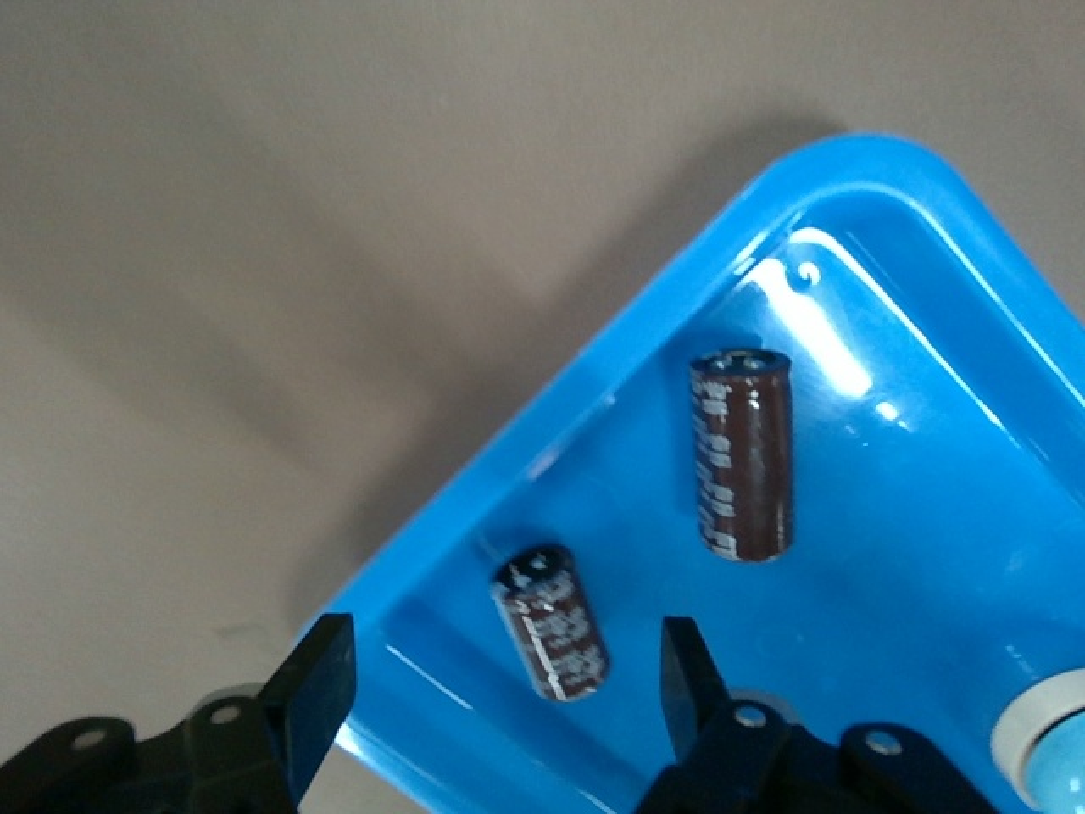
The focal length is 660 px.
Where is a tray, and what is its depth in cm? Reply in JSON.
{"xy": [921, 601], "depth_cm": 23.6}
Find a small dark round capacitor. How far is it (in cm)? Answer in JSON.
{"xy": [740, 385], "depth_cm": 18.3}
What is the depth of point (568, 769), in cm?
26.5
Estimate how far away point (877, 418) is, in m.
0.214
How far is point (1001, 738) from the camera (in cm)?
24.4
